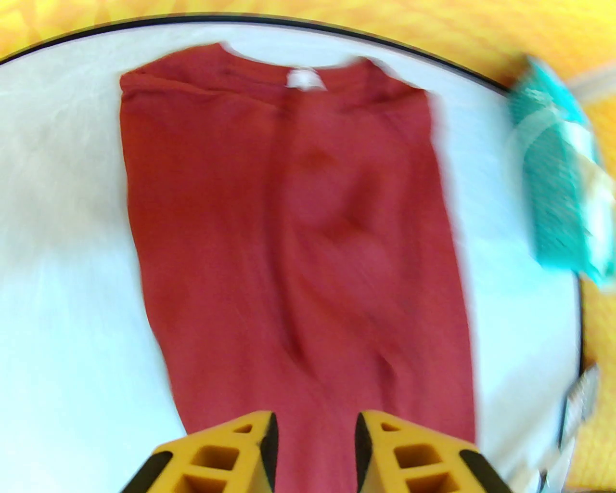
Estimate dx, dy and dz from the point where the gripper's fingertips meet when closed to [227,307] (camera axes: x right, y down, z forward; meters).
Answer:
(-0.046, -0.015, 0.107)

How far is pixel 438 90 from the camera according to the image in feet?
1.057

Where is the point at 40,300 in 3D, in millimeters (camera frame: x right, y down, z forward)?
(-171, 27, 147)

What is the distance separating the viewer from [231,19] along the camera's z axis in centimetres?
22.8

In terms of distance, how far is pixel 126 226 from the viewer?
0.178m

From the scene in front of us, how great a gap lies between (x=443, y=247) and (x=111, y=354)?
0.279 metres

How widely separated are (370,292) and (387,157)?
0.378ft

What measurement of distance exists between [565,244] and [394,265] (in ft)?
0.910

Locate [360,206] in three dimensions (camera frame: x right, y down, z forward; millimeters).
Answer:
(39, -38, 238)

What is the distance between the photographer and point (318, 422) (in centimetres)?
21.4

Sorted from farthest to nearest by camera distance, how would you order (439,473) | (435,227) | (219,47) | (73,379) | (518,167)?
1. (518,167)
2. (435,227)
3. (219,47)
4. (73,379)
5. (439,473)

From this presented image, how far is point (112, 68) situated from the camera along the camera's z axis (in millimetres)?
177

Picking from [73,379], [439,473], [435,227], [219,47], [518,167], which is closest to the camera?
[439,473]

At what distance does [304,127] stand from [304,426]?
0.215 meters

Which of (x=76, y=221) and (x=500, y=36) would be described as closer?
(x=76, y=221)

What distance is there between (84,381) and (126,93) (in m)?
0.199

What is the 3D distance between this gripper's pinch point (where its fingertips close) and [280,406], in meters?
0.122

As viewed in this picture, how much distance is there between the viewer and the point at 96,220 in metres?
0.169

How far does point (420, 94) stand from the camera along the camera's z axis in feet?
0.898

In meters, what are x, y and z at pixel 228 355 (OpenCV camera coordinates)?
(-0.051, 0.062, 0.195)

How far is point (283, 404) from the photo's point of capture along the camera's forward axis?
0.661 feet

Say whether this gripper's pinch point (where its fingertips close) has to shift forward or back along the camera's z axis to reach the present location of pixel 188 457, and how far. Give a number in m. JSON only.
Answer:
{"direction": "back", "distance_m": 0.033}

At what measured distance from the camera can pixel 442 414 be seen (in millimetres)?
265

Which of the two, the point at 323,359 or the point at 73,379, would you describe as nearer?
the point at 73,379

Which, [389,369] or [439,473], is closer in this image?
[439,473]

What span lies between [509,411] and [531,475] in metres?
0.150

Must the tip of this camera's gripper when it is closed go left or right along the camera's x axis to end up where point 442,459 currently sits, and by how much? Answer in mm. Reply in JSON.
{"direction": "right", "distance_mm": 36}
